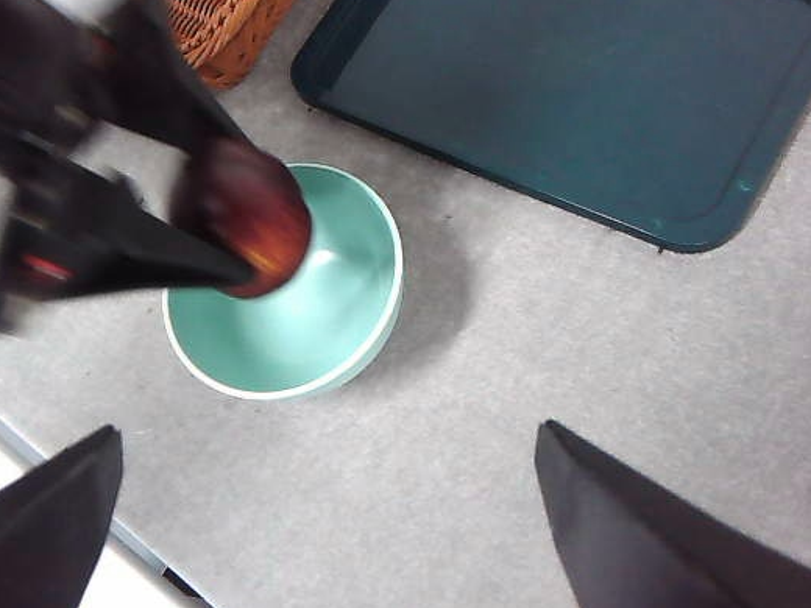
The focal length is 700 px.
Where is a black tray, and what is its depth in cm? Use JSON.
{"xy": [623, 80], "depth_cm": 36.9}
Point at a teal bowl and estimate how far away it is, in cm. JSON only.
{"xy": [301, 340], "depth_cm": 36.5}
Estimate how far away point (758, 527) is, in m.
0.279
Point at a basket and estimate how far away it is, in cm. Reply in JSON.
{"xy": [239, 22], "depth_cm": 39.9}
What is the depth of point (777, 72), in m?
0.344
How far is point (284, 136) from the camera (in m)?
0.431
